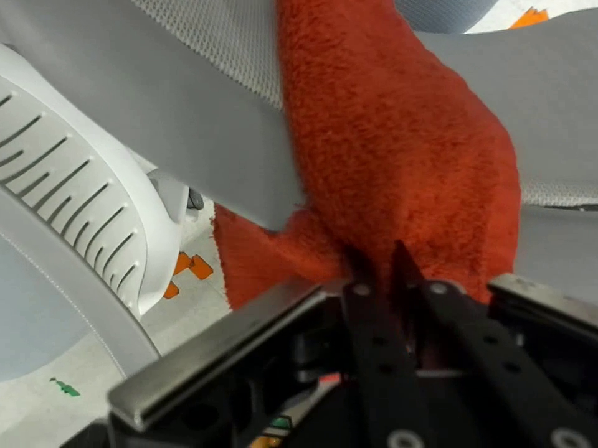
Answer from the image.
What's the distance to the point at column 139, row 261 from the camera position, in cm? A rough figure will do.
About 63 cm.

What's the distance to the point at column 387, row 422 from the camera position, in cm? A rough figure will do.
About 8 cm.

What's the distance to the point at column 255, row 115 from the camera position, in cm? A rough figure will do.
About 17 cm.

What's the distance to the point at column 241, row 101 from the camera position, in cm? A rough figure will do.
About 16 cm.

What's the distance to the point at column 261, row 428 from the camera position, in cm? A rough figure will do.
About 10 cm.

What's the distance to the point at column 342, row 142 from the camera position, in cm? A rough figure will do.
About 16 cm.

